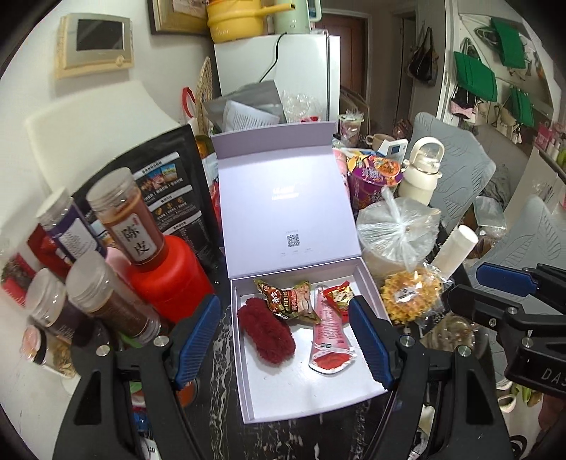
> Work out how far the surface at (250, 271) is from the surface at (154, 301). (in cm) Round it. Don't use digits.
sixteen centimetres
> Out of the surface at (198, 352) and the surface at (250, 271), which one is the farther away?
the surface at (250, 271)
> camera to the surface at (310, 53) distance pls
(in cm) Round it. Don't use digits.
sixty-two centimetres
> The surface at (441, 225) from the surface at (198, 352), distance? (in cm) Round it. Don't use digits.
sixty-one centimetres
> camera to the surface at (421, 132) distance pls
(in cm) Round it. Don't use digits.
sixty-four centimetres
> Camera-to-surface at (441, 225) range? (in cm) Round it. Don't use digits.
forty-seven centimetres
